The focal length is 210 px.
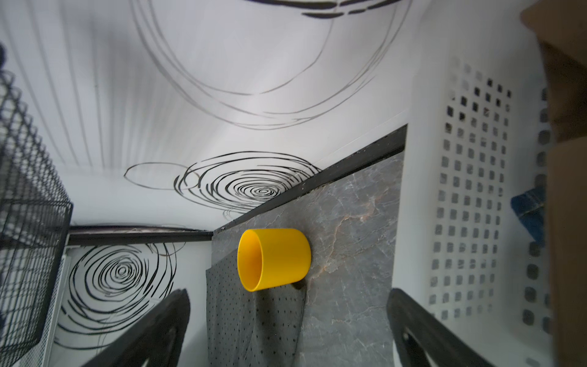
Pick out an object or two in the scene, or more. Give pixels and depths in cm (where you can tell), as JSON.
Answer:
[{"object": "blue denim skirt", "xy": [529, 209], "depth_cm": 15.4}, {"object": "yellow mug", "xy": [273, 257], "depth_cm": 29.1}, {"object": "tan-brown skirt", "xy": [568, 222]}]

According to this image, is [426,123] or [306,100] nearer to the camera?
[426,123]

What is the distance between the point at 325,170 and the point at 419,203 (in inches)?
8.97

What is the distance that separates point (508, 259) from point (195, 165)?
1.222 ft

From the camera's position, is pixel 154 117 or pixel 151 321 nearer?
pixel 151 321

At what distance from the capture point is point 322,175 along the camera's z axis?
356mm

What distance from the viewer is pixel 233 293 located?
552 millimetres

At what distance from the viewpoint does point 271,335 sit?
1.217 feet

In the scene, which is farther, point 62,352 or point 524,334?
point 62,352

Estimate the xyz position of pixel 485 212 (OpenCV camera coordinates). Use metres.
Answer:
(0.146, 0.020, 0.152)

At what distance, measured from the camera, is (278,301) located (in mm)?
390

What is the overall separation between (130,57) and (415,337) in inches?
9.41

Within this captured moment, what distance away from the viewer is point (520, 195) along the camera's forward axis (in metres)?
0.163

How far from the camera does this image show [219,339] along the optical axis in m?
0.592

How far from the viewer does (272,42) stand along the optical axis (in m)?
0.159

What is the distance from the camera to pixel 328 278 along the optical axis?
312 mm

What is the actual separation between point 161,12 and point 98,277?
2.451ft

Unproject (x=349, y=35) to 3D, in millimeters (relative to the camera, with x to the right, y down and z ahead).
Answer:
(48, -106, 157)
